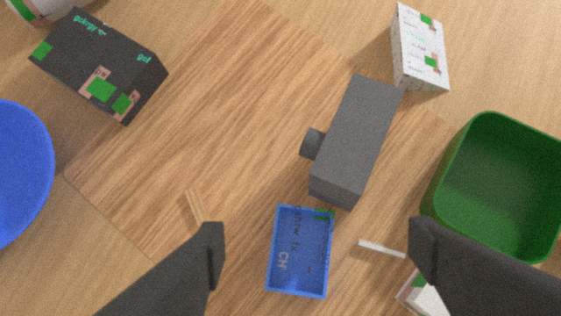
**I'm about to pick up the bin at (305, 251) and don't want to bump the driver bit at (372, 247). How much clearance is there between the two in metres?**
0.025

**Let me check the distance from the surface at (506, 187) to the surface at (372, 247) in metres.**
0.147

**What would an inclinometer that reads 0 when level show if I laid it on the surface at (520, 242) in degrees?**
0

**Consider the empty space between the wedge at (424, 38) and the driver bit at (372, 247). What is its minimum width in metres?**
0.165

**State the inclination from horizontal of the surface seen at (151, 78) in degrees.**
90

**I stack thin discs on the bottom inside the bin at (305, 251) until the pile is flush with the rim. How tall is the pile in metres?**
0.023

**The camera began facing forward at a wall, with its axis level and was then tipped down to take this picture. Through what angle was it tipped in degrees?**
73

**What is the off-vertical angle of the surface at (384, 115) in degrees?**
90

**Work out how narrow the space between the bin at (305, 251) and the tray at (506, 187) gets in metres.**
0.084

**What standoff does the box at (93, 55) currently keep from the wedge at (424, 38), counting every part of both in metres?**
0.254

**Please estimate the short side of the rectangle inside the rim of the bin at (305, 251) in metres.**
0.049

